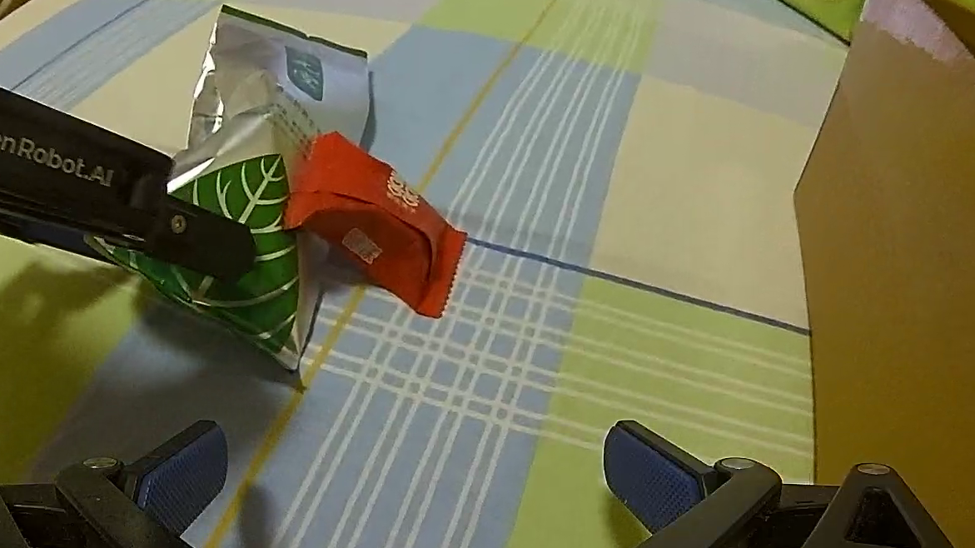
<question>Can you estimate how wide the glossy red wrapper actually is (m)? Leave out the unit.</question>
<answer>0.033</answer>
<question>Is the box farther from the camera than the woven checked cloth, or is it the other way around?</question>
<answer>woven checked cloth</answer>
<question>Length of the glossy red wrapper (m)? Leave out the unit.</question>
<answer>0.072</answer>
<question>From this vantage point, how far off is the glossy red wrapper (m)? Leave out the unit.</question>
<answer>0.217</answer>
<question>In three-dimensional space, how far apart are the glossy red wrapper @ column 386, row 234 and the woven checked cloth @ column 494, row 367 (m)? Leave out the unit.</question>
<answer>0.059</answer>
